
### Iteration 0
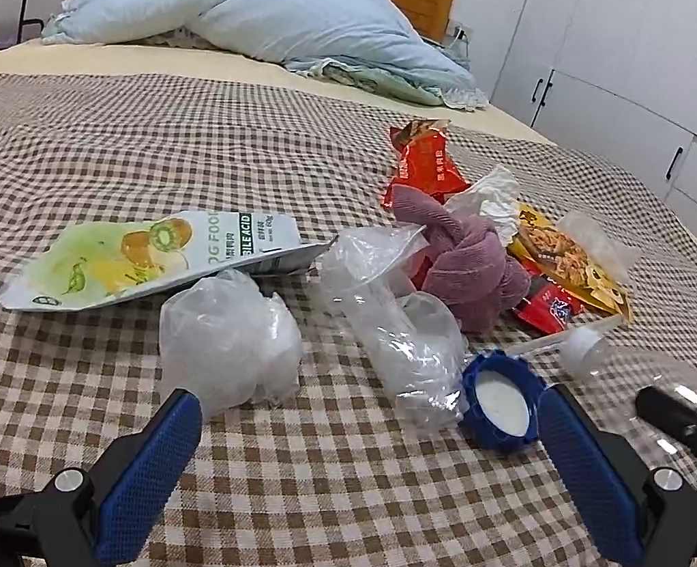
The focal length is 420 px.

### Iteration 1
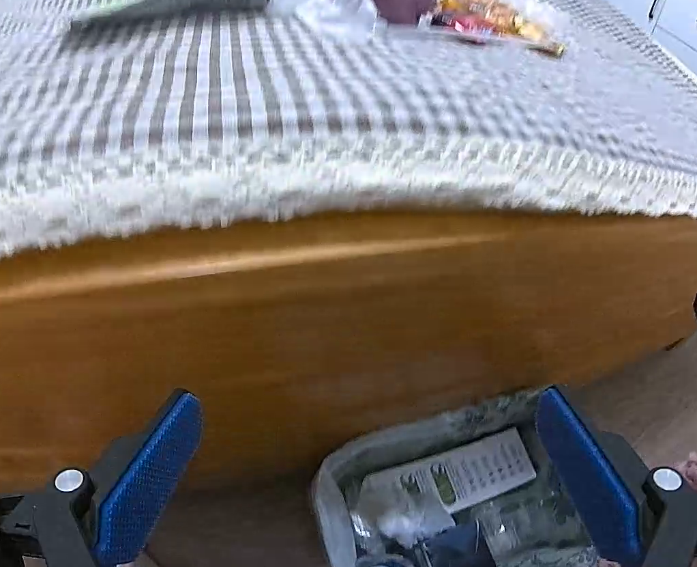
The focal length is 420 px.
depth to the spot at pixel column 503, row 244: 195 millimetres
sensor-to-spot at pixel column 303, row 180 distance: 160 millimetres
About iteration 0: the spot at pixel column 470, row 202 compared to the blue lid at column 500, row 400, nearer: the blue lid at column 500, row 400
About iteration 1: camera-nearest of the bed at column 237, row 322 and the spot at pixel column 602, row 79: the bed at column 237, row 322
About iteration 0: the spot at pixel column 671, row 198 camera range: 1085 millimetres
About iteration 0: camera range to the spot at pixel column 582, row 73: 1446 millimetres
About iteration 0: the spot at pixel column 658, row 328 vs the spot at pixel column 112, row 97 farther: the spot at pixel column 112, row 97
